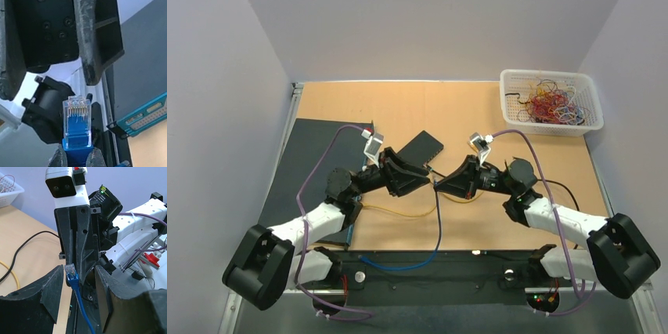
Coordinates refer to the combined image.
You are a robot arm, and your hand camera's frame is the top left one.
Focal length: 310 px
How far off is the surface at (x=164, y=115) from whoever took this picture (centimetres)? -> The camera is 45.2 cm from the surface at (x=164, y=115).
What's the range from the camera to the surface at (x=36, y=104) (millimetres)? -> It's roughly 459 mm from the lens.
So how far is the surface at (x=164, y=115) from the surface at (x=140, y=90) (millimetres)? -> Somewhere around 53 mm.
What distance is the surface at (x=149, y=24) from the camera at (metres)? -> I'd estimate 0.589 m.
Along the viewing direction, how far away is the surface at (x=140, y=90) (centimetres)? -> Around 47.2 cm.
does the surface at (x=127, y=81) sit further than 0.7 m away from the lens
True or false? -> false
